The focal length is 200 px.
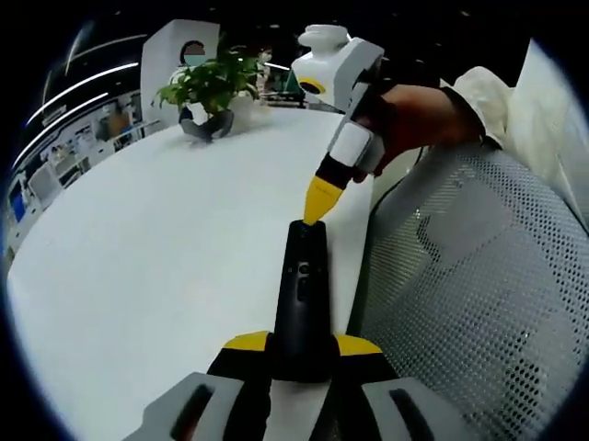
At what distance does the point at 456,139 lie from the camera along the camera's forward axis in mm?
131

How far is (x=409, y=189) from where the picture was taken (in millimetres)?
193

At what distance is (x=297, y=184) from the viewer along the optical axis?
0.930ft

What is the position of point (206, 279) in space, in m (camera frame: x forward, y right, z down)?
(0.149, -0.084, 0.037)

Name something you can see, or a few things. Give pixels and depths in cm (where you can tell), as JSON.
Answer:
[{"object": "white table", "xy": [166, 239], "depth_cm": 17.8}, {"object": "mesh chair", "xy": [479, 303]}, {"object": "plant", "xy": [213, 87], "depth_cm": 41.6}, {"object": "buttons", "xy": [302, 276], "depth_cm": 13.1}, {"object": "remote", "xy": [302, 303], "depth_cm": 11.6}]

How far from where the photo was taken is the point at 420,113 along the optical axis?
4.81 inches

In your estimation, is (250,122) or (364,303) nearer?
(364,303)

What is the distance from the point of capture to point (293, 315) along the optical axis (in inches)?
4.40

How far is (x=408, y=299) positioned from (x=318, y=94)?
0.20 m

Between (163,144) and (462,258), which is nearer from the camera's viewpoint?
(462,258)

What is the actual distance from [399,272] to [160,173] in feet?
1.46

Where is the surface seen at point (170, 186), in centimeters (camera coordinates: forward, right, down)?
(26.3, -22.5, -8.3)

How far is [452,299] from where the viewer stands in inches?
3.96

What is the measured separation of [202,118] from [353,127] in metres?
0.63

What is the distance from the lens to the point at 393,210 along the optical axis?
0.21m

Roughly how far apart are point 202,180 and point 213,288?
212mm

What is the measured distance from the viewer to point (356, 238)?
20.1cm
